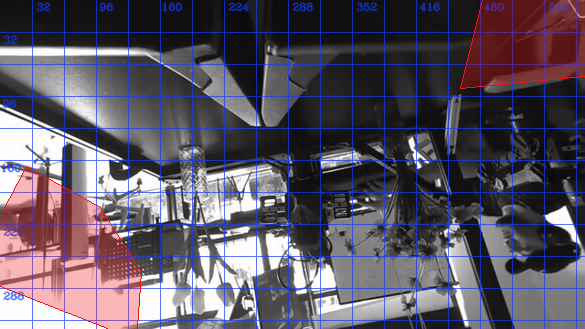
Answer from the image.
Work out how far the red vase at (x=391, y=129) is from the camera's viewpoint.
60 cm

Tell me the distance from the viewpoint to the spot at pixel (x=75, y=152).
238 cm

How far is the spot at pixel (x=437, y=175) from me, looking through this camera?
77 cm

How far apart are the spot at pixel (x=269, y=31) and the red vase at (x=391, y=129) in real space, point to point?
60 cm

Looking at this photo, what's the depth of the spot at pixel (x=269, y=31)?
4 cm

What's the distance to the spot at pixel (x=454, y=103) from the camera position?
66 cm

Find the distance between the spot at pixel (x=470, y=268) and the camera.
68 cm

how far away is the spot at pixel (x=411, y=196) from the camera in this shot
54 cm

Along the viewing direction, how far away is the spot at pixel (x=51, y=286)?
367 cm

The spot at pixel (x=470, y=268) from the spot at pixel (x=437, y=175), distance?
23 cm

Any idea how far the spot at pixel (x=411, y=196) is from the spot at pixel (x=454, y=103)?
27 cm

